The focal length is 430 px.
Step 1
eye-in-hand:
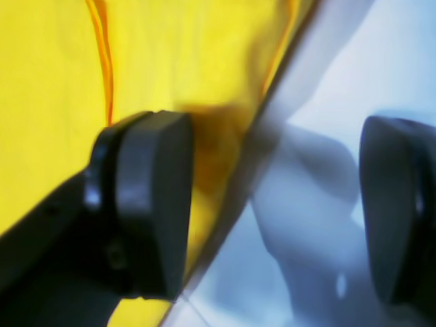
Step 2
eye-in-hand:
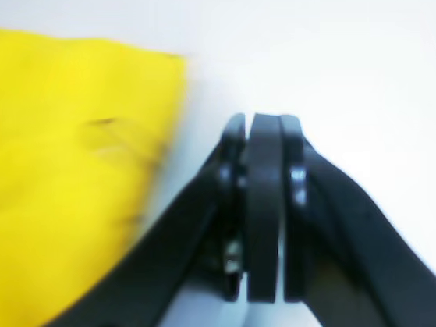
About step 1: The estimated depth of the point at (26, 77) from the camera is 191 millimetres.
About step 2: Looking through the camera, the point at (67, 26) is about 291 millimetres away.
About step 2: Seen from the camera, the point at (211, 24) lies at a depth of 268 millimetres.
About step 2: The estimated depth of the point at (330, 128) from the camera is 237 millimetres.
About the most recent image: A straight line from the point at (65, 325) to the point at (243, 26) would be 230 millimetres long.
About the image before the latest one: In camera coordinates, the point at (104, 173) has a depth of 85 millimetres.
